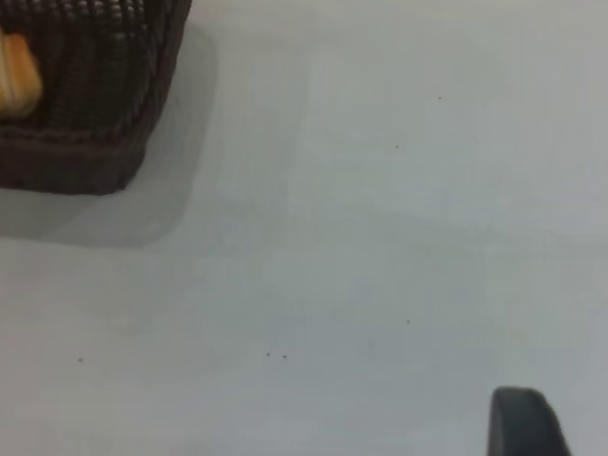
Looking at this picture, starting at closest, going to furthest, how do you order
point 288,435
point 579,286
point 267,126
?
point 288,435
point 579,286
point 267,126

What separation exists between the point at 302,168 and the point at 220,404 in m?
0.176

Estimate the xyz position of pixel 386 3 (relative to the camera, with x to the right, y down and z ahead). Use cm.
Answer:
(6.6, -18.0, 62.5)

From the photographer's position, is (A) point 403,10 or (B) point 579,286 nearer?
(B) point 579,286

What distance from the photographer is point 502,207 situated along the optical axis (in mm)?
523

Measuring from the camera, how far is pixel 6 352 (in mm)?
455

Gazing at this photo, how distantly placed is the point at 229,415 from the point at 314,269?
10.8cm

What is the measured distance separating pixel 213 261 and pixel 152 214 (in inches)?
2.12

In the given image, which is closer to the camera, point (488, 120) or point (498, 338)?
point (498, 338)

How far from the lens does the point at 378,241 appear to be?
1.654ft

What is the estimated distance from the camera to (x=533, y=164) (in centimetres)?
54.3

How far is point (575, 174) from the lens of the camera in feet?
1.771

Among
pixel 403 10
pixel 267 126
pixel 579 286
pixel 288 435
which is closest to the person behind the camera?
pixel 288 435

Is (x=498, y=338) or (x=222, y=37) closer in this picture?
(x=498, y=338)

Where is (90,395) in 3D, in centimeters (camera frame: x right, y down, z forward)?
(-12.0, 9.5, 44.3)

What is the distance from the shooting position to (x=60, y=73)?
55.7 centimetres

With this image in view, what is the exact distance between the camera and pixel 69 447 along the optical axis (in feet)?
1.400

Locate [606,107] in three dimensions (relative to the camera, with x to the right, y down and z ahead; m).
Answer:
(0.226, -0.090, 0.575)

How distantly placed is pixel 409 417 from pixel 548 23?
0.354 m

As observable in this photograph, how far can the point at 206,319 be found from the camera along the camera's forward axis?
1.543ft

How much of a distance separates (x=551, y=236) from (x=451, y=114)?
0.390ft

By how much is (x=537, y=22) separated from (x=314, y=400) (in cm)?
36.6

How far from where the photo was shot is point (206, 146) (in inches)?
21.31
